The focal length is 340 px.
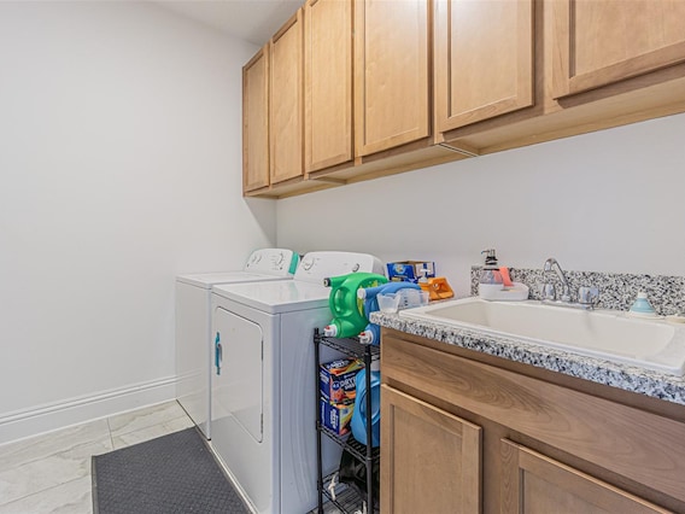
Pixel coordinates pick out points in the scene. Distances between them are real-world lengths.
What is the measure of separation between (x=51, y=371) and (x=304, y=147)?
79.8 inches

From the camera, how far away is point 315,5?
1884 millimetres

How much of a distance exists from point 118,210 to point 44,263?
1.66 ft

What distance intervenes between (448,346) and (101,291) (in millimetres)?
2264

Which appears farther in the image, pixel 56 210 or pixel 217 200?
pixel 217 200

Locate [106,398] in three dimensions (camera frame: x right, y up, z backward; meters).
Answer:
(-1.53, -0.92, -2.24)

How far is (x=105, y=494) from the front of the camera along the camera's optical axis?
1543mm

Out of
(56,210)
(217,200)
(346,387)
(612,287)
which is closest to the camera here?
(612,287)

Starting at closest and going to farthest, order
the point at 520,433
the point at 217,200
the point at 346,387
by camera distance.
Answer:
the point at 520,433 → the point at 346,387 → the point at 217,200

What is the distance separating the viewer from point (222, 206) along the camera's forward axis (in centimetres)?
270

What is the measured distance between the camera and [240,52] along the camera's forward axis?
274 cm

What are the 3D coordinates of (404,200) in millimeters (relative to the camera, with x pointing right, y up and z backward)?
(340, 307, -1870)

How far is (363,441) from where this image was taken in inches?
51.8

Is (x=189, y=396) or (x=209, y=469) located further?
(x=189, y=396)

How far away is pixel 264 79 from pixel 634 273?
7.75 ft

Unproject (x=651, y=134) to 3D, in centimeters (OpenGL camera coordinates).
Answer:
(98, 39, -107)

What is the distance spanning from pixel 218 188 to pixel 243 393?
1.69 m

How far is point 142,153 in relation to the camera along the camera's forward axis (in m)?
2.35

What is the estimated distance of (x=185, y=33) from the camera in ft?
8.16

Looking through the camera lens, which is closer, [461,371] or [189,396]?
[461,371]

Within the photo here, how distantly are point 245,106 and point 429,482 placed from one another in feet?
8.95

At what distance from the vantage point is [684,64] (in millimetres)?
806

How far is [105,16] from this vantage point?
219cm
